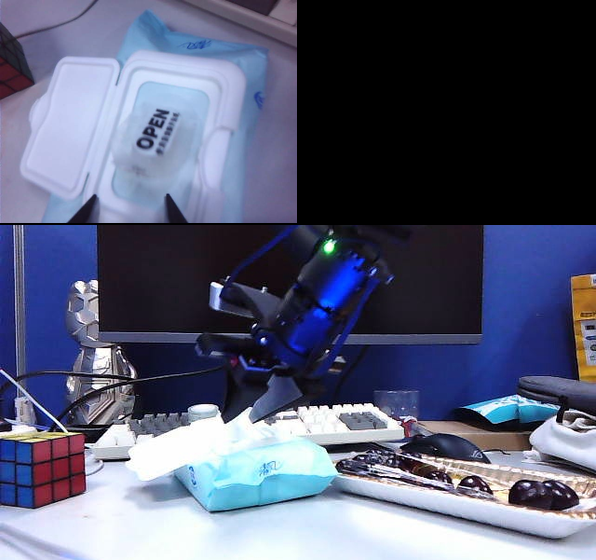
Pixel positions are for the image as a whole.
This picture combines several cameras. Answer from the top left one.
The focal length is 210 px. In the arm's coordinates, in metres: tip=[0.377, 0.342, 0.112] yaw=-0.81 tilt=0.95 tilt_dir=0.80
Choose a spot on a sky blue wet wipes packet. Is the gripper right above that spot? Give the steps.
Sky blue wet wipes packet: pixel (195, 52)
Where the gripper would land: (139, 194)
Offset right in the picture: about 0.040 m
Offset up in the picture: about 0.109 m
Picture right, in the arm's axes = (cos(yaw), sin(yaw)) = (cos(-0.81), sin(-0.81)) = (0.689, -0.724)
Picture up, in the arm's axes = (-sin(yaw), cos(yaw)) = (0.724, 0.689)
Move = offset right * picture right + offset up * picture up = 0.040 * (0.689, -0.724) + 0.109 * (0.724, 0.689) = (0.106, 0.046) m
Goal = tip + move = (0.377, 0.342) + (0.106, 0.046) = (0.483, 0.388) m
Length of the move = sqrt(0.106^2 + 0.046^2) = 0.116 m
Lined up (within 0.02 m)? 0.116 >= 0.02, so no
